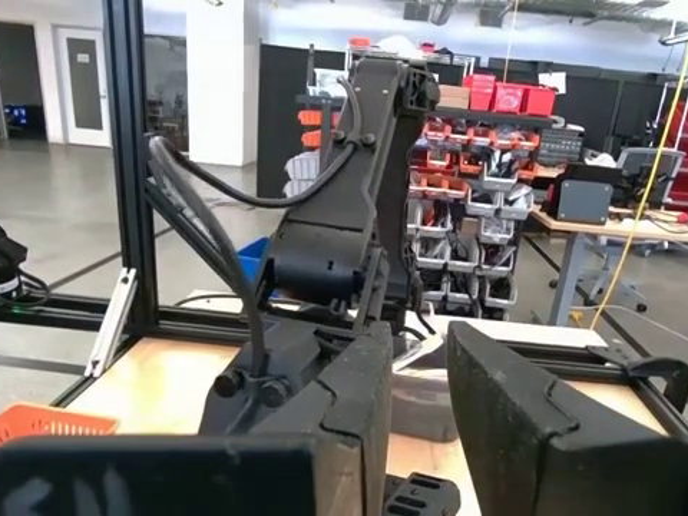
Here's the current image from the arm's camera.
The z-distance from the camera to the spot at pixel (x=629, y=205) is 2.37 m.
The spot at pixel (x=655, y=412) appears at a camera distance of 0.58 m.
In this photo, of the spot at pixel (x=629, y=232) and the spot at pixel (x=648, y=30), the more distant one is the spot at pixel (x=648, y=30).
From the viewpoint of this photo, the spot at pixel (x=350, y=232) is 0.31 m away.
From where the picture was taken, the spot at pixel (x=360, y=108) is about 0.38 m away.
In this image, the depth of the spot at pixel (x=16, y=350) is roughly 2.17 m.
